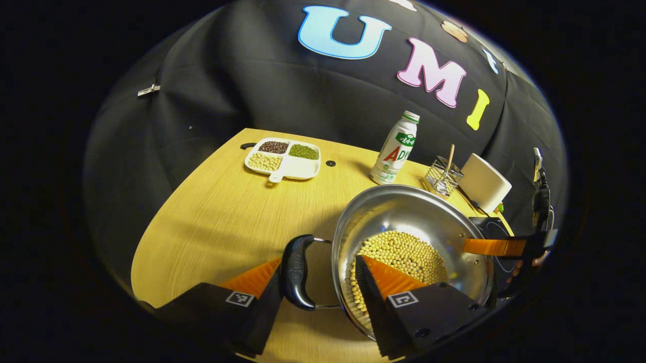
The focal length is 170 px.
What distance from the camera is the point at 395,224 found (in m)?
0.249

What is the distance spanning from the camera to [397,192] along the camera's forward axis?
0.754 ft

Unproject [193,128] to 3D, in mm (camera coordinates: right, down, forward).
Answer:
(-455, -217, 408)

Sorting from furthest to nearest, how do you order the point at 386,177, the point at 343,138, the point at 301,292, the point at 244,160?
the point at 343,138 > the point at 386,177 > the point at 244,160 > the point at 301,292

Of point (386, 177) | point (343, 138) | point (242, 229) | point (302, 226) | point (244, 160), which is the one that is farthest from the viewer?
point (343, 138)

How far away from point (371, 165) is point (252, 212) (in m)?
0.360

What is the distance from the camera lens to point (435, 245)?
0.223m

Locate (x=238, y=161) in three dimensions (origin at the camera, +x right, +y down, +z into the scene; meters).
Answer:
(-0.184, -0.051, 0.320)

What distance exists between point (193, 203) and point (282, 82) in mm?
449

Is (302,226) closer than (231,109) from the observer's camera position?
Yes

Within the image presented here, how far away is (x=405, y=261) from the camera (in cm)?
19.6

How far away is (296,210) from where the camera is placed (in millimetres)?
252

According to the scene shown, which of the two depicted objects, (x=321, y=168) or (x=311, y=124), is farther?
(x=311, y=124)

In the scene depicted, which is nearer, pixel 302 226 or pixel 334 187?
pixel 302 226

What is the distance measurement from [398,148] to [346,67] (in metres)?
0.359

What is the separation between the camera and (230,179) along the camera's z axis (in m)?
0.267

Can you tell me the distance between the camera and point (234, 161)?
1.034 feet

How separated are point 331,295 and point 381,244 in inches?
4.50

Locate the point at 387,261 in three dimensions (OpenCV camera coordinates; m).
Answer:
(0.092, 0.129, 0.193)

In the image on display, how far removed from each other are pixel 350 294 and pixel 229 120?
1.974 ft

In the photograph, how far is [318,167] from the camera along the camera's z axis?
1.123 feet

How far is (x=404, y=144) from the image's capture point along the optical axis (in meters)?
0.311

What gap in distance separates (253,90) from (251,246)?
491mm
